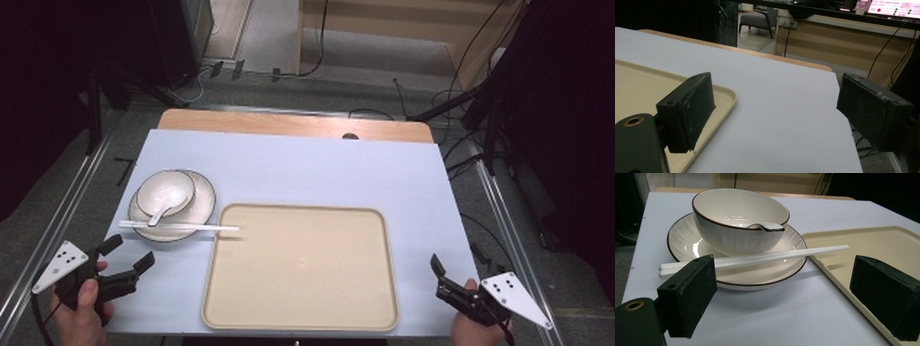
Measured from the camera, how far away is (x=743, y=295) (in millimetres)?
178

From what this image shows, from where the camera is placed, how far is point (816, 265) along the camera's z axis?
24.7 cm

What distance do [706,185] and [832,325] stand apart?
6.407 ft

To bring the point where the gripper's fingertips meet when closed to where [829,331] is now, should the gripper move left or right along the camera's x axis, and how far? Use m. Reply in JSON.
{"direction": "right", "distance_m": 0.056}

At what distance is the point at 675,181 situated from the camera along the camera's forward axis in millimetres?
2401

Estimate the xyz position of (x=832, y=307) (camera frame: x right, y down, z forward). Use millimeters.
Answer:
(79, 58, 189)

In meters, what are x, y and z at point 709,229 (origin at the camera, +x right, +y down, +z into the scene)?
(-0.057, -0.029, 0.153)

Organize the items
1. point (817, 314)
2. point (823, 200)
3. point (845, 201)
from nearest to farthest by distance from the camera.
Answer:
point (817, 314)
point (823, 200)
point (845, 201)

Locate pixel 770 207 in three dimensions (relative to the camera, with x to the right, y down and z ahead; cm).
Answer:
(0.5, -7.6, 22.7)

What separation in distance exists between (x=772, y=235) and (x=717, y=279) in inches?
3.18

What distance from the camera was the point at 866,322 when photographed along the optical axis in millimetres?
181

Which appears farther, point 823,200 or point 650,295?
point 823,200

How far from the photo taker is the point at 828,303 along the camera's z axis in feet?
0.633

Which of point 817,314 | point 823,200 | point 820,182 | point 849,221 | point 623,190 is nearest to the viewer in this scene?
point 817,314

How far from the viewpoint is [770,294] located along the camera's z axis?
7.35 inches

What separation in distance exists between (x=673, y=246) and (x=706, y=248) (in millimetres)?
52

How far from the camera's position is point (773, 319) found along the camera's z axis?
0.533 ft

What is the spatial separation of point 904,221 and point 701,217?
66.3 cm

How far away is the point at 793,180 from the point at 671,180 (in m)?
1.893

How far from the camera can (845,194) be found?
1406 mm

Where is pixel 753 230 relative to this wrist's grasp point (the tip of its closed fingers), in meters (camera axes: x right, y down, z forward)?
(-0.023, -0.030, 0.039)

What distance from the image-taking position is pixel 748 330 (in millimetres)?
149

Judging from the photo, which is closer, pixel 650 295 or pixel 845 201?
pixel 650 295

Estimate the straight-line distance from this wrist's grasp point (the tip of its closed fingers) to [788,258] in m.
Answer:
0.080

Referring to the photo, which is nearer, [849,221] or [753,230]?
[753,230]

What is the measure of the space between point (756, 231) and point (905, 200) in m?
1.190

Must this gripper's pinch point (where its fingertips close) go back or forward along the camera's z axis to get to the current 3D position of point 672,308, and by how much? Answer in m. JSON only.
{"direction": "back", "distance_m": 0.051}
